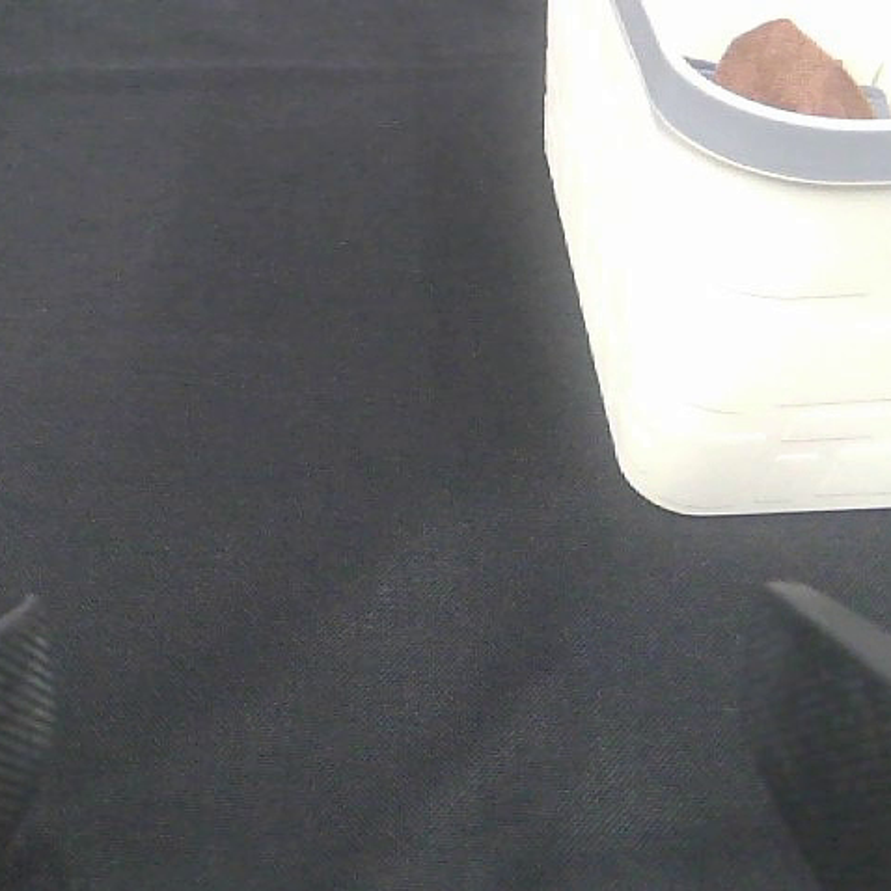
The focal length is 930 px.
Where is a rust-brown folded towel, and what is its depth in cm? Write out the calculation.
Pixel: (796, 73)
Opposite edges: (729, 46), (861, 90)
Apparent size = √((861 - 729)² + (90 - 46)²) = 139 px
Physical size ≈ 6.9 cm
Distance from the camera = focal length × physical size / apparent size = 930 × 6.9 / 139 = 46.2 cm
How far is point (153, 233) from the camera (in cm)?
55.7
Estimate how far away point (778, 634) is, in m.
0.105
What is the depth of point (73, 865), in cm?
33.8
